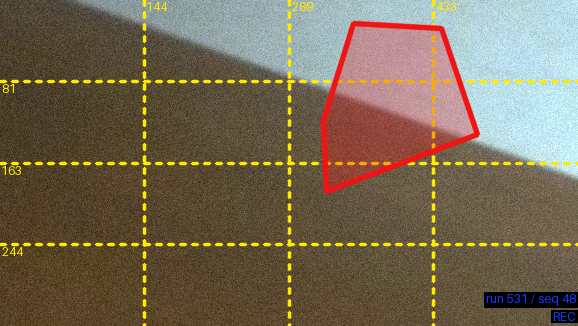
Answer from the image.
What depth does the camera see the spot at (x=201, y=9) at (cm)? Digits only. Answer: 66.2
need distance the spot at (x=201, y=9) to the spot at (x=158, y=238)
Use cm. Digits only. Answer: 30.5
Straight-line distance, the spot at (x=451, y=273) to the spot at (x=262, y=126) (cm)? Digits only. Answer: 19.8
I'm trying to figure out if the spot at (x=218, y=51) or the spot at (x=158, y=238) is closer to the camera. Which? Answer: spot at (x=158, y=238)
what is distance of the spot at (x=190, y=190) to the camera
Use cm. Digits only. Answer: 46.4
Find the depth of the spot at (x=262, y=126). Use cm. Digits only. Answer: 55.9
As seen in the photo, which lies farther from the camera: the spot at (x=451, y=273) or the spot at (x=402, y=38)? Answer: spot at (x=402, y=38)
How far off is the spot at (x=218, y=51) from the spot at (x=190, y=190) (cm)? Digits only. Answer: 23.9
